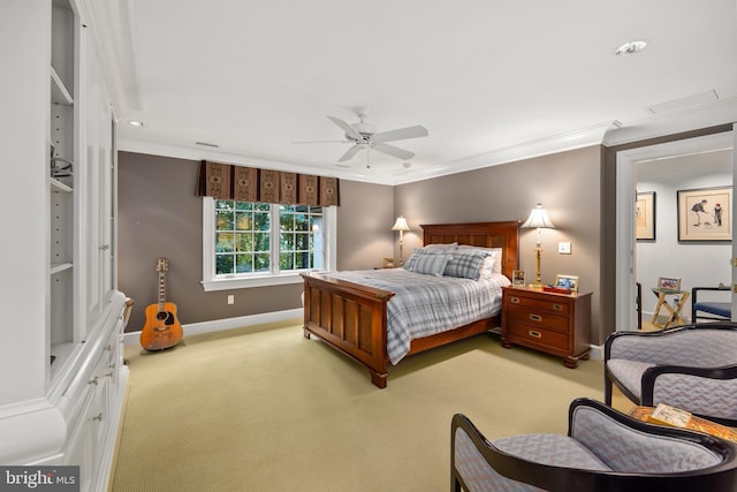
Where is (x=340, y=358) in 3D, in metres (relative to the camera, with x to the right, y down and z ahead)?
(-0.30, 1.20, 3.32)

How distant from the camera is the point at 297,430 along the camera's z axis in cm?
210

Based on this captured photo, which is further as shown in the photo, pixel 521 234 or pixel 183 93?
pixel 521 234

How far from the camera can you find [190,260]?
4074 millimetres

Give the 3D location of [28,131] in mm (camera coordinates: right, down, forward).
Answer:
(-925, -310, 846)

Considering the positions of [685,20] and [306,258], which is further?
[306,258]

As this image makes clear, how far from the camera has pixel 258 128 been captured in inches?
131

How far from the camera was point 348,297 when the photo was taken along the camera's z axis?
10.3 ft

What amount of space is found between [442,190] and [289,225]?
2.52m

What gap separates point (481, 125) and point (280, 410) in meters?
3.22

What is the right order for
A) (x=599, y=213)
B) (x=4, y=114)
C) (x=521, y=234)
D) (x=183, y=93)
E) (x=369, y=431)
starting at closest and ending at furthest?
(x=4, y=114), (x=369, y=431), (x=183, y=93), (x=599, y=213), (x=521, y=234)

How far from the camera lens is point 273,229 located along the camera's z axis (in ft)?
15.6

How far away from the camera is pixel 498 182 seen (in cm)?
424

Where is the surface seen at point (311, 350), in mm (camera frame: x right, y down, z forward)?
(-648, 1191, 3537)

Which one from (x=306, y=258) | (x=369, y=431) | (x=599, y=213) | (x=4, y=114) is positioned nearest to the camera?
(x=4, y=114)

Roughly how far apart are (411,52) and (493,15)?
508mm

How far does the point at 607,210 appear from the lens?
11.1ft

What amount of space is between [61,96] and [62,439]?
1166 mm

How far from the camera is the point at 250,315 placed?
4.50 metres

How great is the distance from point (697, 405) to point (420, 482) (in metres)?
1.43

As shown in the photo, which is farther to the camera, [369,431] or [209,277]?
[209,277]

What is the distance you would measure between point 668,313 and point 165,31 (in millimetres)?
6676

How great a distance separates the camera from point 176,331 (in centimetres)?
360
